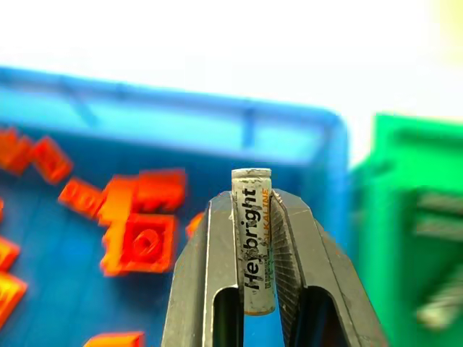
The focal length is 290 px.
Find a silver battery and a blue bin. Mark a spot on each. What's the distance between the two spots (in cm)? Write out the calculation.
Silver battery: pixel (251, 183), depth ≈ 9.6 cm
Blue bin: pixel (116, 128), depth ≈ 21.2 cm
Difference in the image plane ≈ 9.7 cm
Depth difference = 21.2 - 9.6 = 11.6 cm
Total distance = sqrt(difference in the image plane^2 + depth difference^2) = sqrt(9.7^2 + 11.6^2) = 15.1 cm
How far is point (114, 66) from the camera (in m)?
0.243
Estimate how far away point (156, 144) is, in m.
0.214
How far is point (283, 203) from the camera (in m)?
0.084
